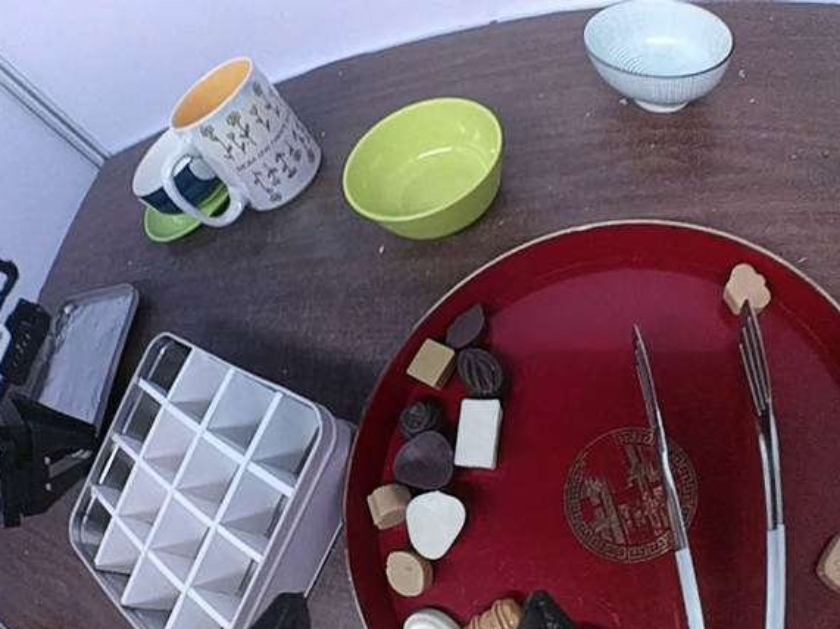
Q: Which would survive longer if the image were gradually cropped from the right: the white block @ column 478, row 425 or the cup?
A: the cup
Q: To make the cup's bounding box enclose the white block @ column 478, row 425 as well, do you extend it on the left or right side?
A: right
Q: Splitting the image down the middle and listing items per half, on which half's list, left or right, does the red plate @ column 567, row 520 not appear?
A: left
